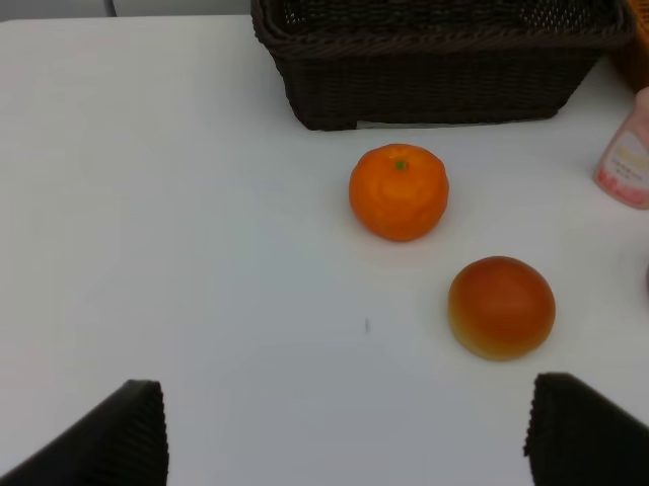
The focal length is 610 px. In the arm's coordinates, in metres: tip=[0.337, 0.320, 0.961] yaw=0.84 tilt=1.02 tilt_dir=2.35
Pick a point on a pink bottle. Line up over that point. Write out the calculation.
Pink bottle: pixel (623, 171)
Going straight down, the gripper lands: below the picture
Gap right in the picture ~ 0.227 m
Gap up in the picture ~ 0.247 m
Picture right, in the arm's axes = (cos(yaw), sin(yaw)) = (cos(0.84), sin(0.84)) = (0.667, 0.745)
Picture up, in the arm's axes = (-sin(yaw), cos(yaw)) = (-0.745, 0.667)
Move = gap right * picture right + gap up * picture up = 0.227 * (0.667, 0.745) + 0.247 * (-0.745, 0.667) = (-0.033, 0.334) m
Goal = tip + move = (0.337, 0.320) + (-0.033, 0.334) = (0.304, 0.654) m
Distance to move = sqrt((-0.033)**2 + 0.334**2) = 0.336 m
Already lined up (within 0.02 m)? 0.336 >= 0.02, so no
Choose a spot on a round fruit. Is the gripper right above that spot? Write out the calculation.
Round fruit: pixel (398, 182)
Going straight down, the gripper lands: below the picture
Gap right in the picture ~ 0.065 m
Gap up in the picture ~ 0.226 m
Picture right, in the arm's axes = (cos(yaw), sin(yaw)) = (cos(0.84), sin(0.84)) = (0.667, 0.745)
Picture up, in the arm's axes = (-sin(yaw), cos(yaw)) = (-0.745, 0.667)
Move = gap right * picture right + gap up * picture up = 0.065 * (0.667, 0.745) + 0.226 * (-0.745, 0.667) = (-0.125, 0.199) m
Goal = tip + move = (0.337, 0.320) + (-0.125, 0.199) = (0.212, 0.519) m
Distance to move = sqrt((-0.125)**2 + 0.199**2) = 0.235 m
Lined up (within 0.02 m)? 0.235 >= 0.02, so no
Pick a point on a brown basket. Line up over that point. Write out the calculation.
Brown basket: pixel (375, 61)
Going straight down, the gripper lands: below the picture
Gap right in the picture ~ 0.049 m
Gap up in the picture ~ 0.314 m
Picture right, in the arm's axes = (cos(yaw), sin(yaw)) = (cos(0.84), sin(0.84)) = (0.667, 0.745)
Picture up, in the arm's axes = (-sin(yaw), cos(yaw)) = (-0.745, 0.667)
Move = gap right * picture right + gap up * picture up = 0.049 * (0.667, 0.745) + 0.314 * (-0.745, 0.667) = (-0.201, 0.246) m
Goal = tip + move = (0.337, 0.320) + (-0.201, 0.246) = (0.136, 0.566) m
Distance to move = sqrt((-0.201)**2 + 0.246**2) = 0.318 m
Already lined up (within 0.02 m)? 0.318 >= 0.02, so no
